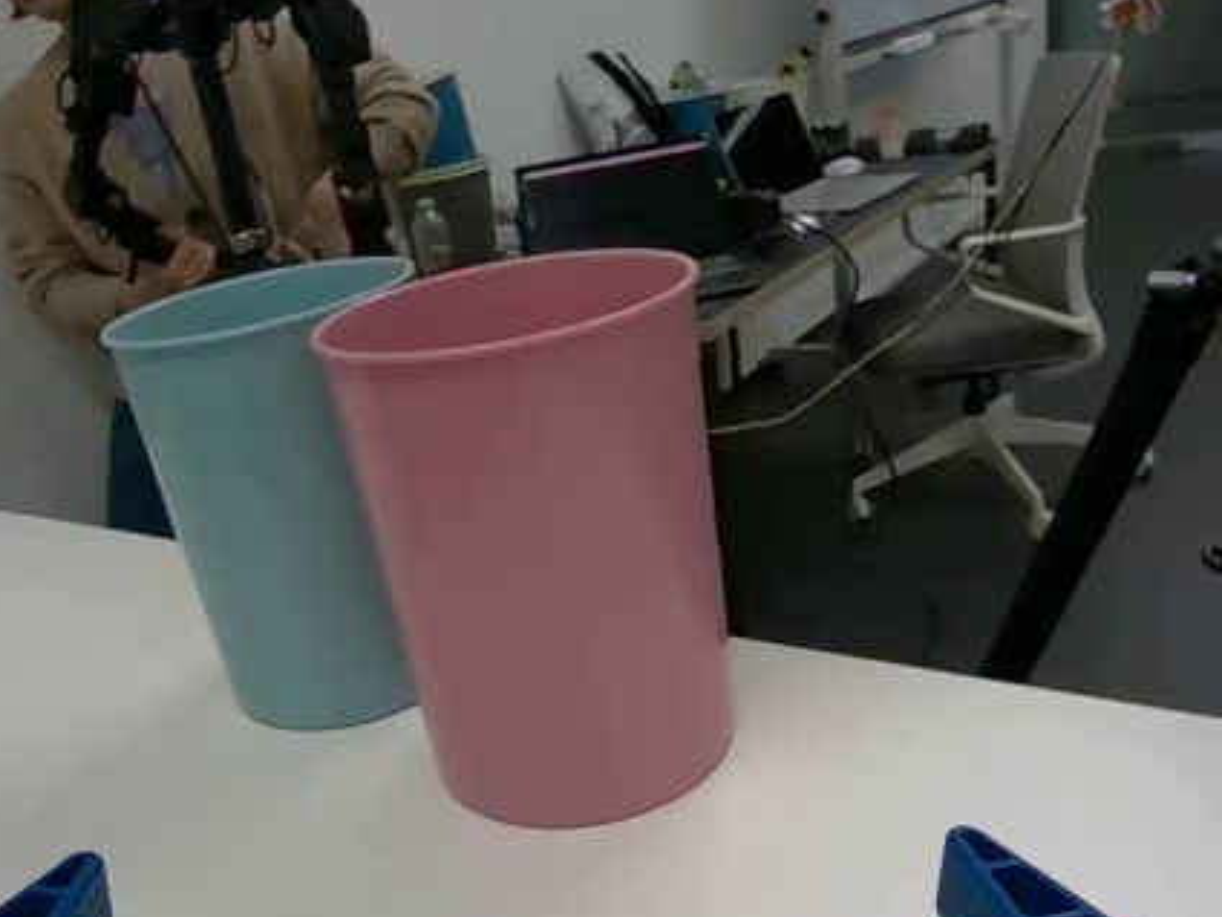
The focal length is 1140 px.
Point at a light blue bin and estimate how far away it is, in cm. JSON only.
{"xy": [234, 413], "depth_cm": 52.9}
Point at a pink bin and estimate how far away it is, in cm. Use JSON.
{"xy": [537, 491], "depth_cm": 42.8}
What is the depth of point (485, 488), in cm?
42.8
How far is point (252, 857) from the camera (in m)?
0.511
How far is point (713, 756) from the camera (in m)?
0.509
